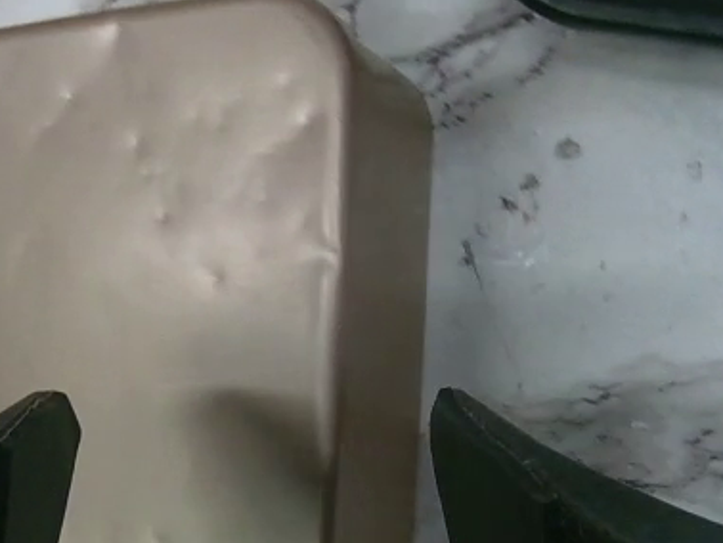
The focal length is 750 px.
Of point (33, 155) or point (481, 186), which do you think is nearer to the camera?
point (33, 155)

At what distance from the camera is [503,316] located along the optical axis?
19.8 centimetres

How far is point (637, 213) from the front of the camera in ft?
0.611

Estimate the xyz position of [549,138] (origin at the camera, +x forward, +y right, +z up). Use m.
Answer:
(0.194, 0.046, 0.033)

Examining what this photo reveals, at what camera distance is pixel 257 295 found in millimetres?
156

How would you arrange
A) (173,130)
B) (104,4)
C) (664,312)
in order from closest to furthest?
(173,130) < (664,312) < (104,4)

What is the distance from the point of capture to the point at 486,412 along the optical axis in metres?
0.126

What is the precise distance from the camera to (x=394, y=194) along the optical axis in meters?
0.178

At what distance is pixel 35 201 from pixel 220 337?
62 millimetres

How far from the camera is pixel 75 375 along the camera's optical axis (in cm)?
17.4

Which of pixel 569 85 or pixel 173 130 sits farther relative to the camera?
pixel 569 85

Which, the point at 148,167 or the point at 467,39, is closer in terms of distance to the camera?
the point at 148,167

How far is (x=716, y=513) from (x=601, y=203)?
0.077 metres

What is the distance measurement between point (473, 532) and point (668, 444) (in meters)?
0.084

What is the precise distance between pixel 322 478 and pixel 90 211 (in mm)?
82

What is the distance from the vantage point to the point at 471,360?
20.2 centimetres

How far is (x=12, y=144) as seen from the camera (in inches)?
7.12

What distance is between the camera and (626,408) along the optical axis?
18.7 centimetres

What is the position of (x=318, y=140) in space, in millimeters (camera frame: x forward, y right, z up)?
(151, -9, 26)

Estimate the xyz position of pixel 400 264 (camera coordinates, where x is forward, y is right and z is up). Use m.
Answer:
(0.185, 0.009, 0.001)

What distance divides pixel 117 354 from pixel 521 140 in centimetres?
11.3

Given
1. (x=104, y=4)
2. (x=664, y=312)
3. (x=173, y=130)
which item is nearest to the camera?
(x=173, y=130)

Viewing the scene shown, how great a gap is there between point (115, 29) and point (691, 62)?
0.433 ft
